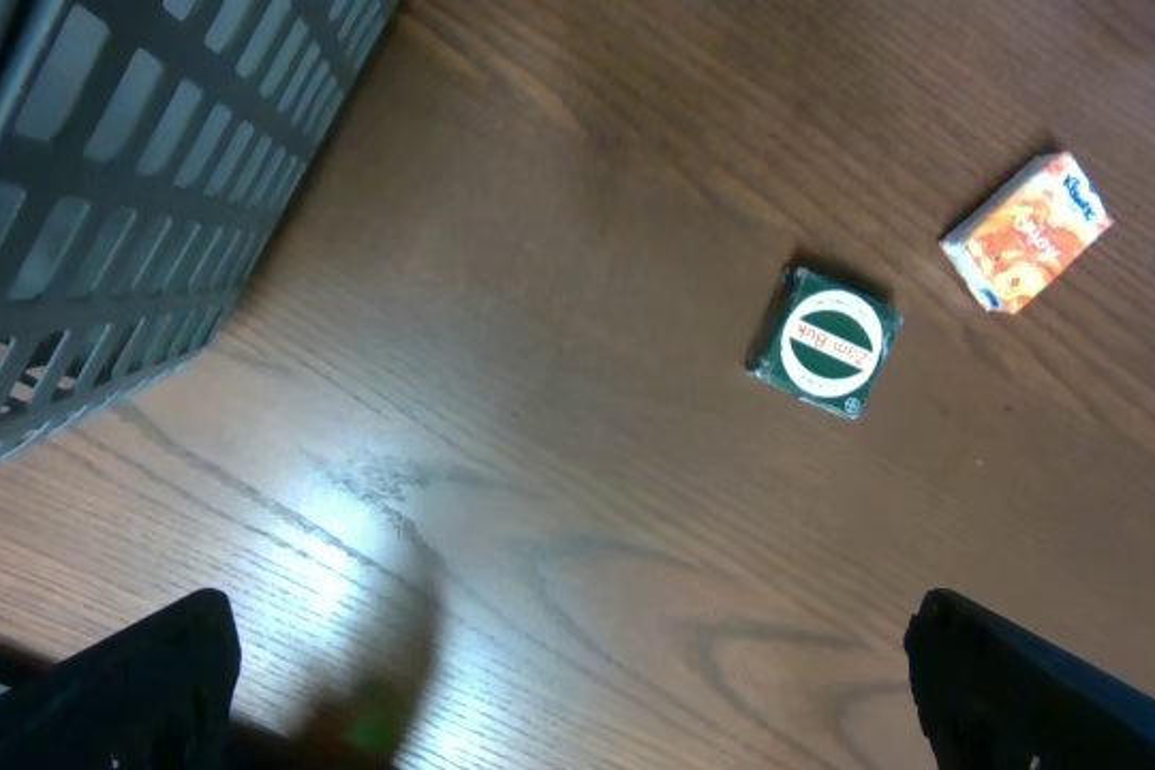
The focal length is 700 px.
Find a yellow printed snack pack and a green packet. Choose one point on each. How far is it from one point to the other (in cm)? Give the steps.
Yellow printed snack pack: at (1040, 223), depth ≈ 36.5 cm
Green packet: at (822, 351), depth ≈ 36.2 cm
Offset across the image ≈ 13.7 cm
Depth offset = 36.5 - 36.2 = 0.3 cm
Straight-line distance = √(offset across the image² + depth offset²) = √(13.7² + 0.3²) = 13.7 cm
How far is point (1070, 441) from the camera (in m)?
0.413
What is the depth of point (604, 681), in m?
0.404
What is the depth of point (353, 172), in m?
0.357
